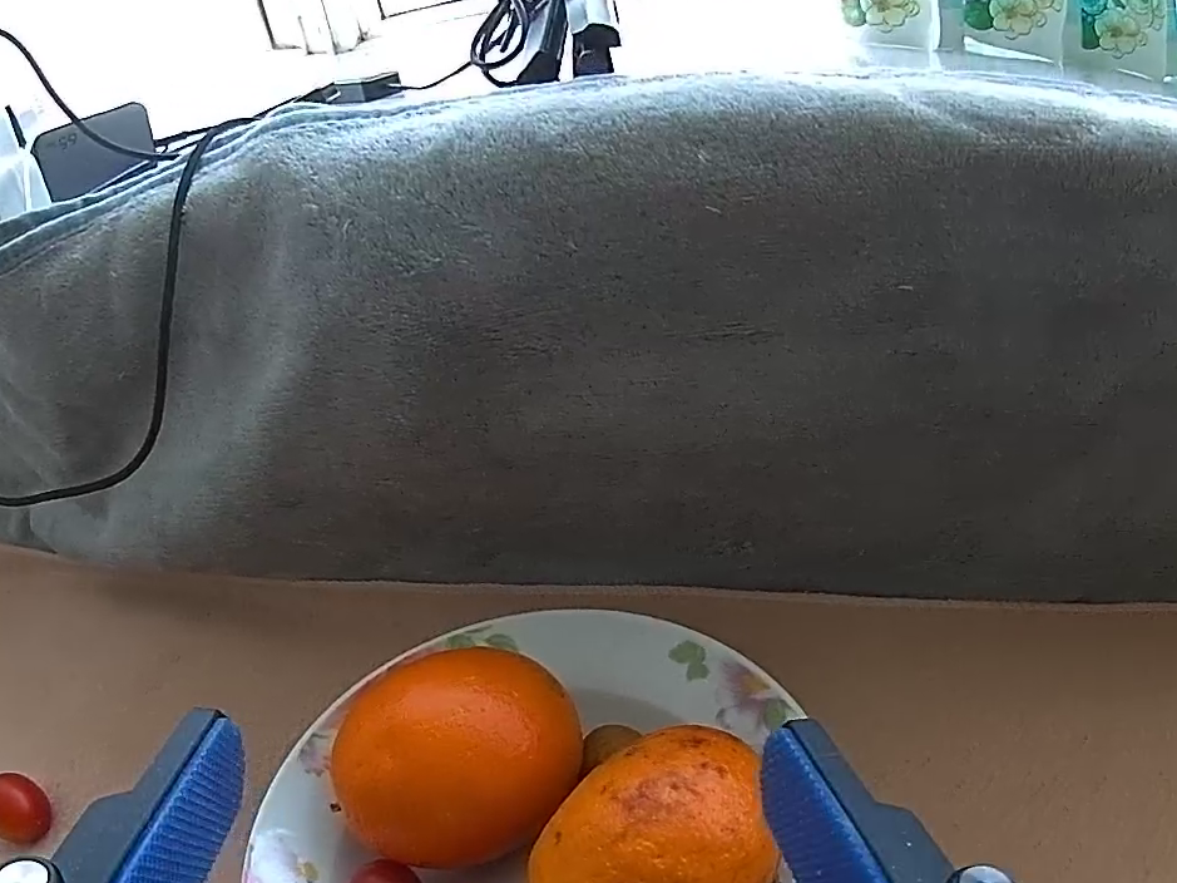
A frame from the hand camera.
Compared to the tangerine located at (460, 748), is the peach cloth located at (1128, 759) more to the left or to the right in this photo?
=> Right
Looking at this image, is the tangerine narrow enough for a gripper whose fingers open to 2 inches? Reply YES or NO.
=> NO
